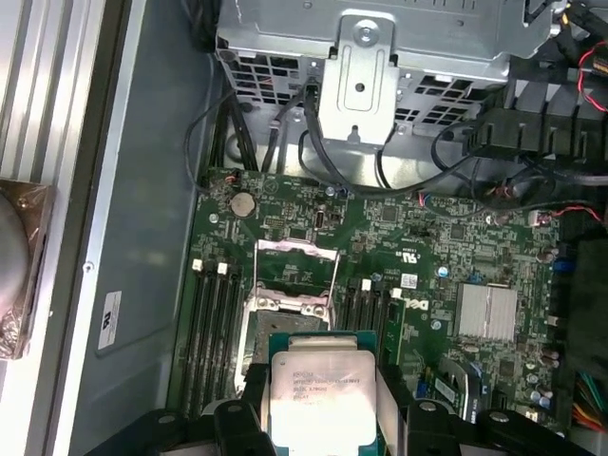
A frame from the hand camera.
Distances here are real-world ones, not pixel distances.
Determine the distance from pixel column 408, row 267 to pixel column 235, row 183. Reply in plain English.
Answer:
That's roughly 16.1 cm.
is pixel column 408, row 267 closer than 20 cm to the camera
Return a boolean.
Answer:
False
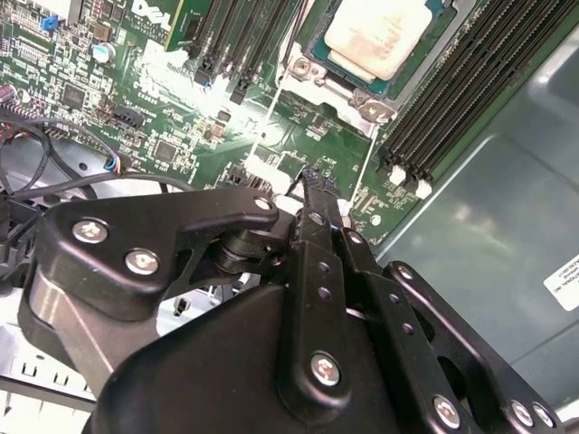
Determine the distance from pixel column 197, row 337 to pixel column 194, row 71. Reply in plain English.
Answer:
That's roughly 17.1 cm.
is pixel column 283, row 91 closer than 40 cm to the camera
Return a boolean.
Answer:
True
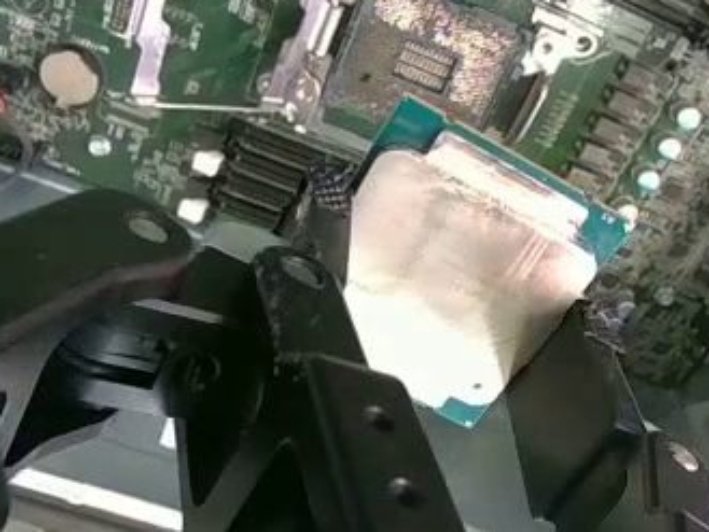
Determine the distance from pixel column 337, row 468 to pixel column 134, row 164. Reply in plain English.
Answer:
That's roughly 26.9 cm.
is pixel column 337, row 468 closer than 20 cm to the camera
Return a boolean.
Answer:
True
